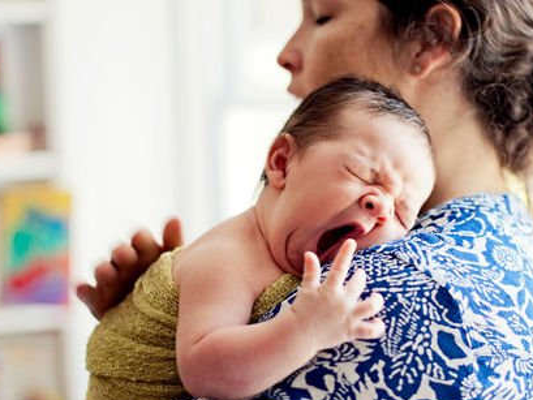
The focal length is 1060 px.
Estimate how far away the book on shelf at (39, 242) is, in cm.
315.6
